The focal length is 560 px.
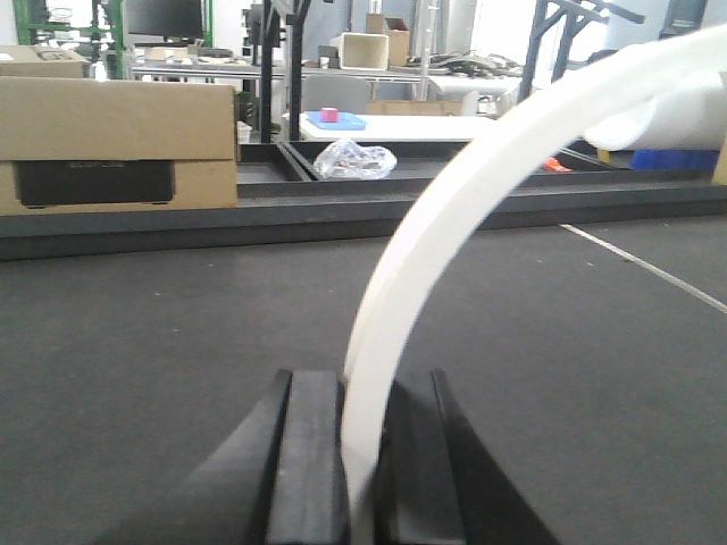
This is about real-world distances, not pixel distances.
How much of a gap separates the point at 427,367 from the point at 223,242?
0.470m

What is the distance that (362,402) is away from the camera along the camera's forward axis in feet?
0.317

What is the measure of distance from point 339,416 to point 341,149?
1.745m

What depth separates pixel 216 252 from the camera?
98.7 cm

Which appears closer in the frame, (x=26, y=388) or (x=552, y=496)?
(x=552, y=496)

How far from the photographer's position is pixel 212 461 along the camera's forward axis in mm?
86

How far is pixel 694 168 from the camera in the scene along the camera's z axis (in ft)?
5.339

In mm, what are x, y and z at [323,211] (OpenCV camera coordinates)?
(-49, -68, 1038)

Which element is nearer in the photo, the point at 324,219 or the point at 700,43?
the point at 700,43

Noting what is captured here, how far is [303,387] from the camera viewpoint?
10.6cm

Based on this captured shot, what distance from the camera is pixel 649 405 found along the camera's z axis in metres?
0.668

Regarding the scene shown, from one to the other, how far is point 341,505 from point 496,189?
0.056 m

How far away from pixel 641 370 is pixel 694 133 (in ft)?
3.322

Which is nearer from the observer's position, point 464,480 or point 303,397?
point 464,480

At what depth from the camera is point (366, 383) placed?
0.097 meters

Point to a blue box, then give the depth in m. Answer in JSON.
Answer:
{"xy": [659, 159], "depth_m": 1.699}

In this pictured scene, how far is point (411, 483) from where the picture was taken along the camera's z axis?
3.13 inches

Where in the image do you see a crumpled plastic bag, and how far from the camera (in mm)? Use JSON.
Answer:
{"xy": [354, 160], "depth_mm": 1776}

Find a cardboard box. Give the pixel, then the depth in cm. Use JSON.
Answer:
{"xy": [114, 142], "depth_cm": 91.2}

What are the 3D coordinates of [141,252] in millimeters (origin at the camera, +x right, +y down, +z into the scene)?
(-358, 7, 969)
